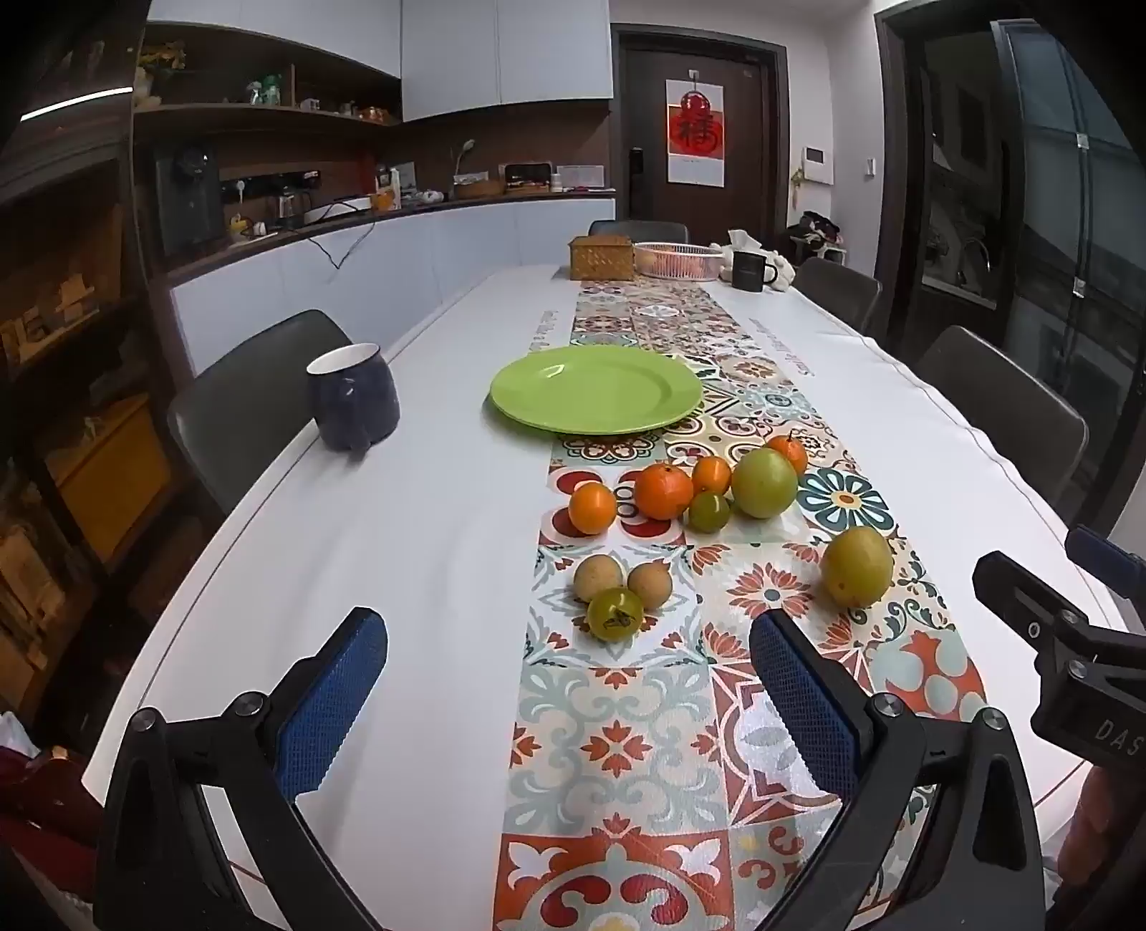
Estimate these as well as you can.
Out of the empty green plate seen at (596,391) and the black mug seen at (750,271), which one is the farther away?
the black mug

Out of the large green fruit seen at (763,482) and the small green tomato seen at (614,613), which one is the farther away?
the large green fruit

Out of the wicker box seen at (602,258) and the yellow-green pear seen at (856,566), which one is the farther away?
the wicker box

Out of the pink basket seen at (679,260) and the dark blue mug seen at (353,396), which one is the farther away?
the pink basket

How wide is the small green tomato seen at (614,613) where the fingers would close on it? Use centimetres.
around 3.1 centimetres

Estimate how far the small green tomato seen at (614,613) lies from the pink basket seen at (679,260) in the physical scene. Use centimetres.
around 102.7 centimetres

